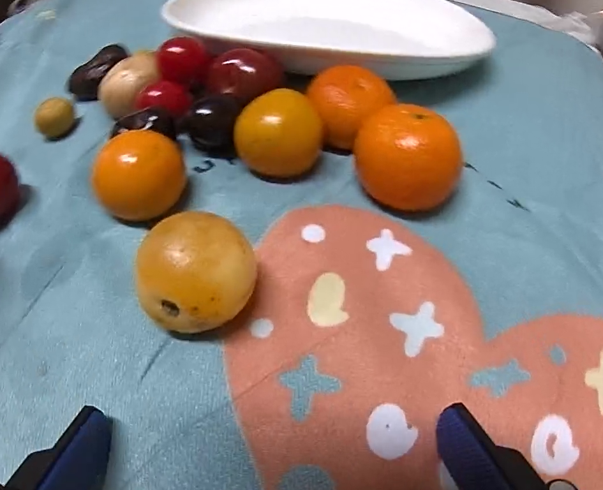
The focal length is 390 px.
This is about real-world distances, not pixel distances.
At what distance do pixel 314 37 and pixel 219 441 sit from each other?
0.281 metres

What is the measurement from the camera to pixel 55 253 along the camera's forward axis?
13.9 cm

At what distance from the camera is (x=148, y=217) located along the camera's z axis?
14.4 centimetres

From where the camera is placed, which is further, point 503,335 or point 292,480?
point 503,335

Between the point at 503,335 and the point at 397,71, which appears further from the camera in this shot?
the point at 397,71

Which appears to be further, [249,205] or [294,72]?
[294,72]

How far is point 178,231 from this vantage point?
0.108 meters

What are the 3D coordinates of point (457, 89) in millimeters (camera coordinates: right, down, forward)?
(102, -104, 230)

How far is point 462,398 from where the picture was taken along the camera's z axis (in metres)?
0.103

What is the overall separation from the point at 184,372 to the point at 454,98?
0.218 m

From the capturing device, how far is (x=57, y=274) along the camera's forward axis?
0.433 ft

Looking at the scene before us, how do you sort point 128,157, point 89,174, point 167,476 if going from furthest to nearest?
point 89,174, point 128,157, point 167,476

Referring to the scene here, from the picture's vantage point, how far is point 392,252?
0.458ft

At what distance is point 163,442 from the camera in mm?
94

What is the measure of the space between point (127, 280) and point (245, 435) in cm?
7.1

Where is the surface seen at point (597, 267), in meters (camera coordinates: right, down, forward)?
(0.126, 0.004, 0.132)

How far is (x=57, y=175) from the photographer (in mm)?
175

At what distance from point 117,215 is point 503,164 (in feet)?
0.589

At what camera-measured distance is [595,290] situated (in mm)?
124

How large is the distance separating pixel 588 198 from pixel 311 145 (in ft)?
0.457

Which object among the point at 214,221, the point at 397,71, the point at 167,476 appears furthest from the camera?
the point at 397,71

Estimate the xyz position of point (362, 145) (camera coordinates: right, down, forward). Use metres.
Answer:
(0.024, -0.040, 0.152)

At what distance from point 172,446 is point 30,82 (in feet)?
1.064
